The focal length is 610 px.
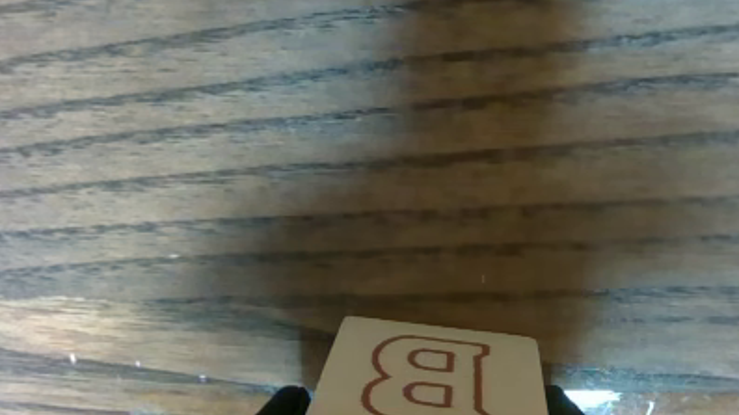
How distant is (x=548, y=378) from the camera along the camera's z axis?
3.78 inches

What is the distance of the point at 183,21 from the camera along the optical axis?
0.086 meters

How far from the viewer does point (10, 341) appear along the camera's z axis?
0.367ft

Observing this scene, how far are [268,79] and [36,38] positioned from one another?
0.035 meters

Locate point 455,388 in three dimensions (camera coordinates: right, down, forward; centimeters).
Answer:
(1.2, 2.4, 8.1)

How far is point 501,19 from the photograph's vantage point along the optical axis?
7.9 cm

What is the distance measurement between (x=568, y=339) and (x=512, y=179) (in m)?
0.028

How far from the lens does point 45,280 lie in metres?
0.106

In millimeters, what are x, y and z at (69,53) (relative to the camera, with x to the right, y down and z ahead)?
(-44, -23, 91)

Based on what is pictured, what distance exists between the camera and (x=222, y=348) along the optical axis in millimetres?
104

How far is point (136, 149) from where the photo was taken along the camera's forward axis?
94mm

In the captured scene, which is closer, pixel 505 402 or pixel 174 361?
pixel 505 402

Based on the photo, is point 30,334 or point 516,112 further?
point 30,334

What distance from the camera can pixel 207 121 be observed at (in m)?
0.091

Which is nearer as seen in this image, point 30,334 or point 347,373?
point 347,373

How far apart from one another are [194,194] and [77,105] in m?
0.022

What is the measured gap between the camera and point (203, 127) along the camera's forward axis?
91mm

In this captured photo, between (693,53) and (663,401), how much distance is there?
54 millimetres

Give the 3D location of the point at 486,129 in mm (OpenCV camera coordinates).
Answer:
(17, -11, 84)

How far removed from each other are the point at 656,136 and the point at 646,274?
21 mm

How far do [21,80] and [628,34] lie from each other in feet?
0.288
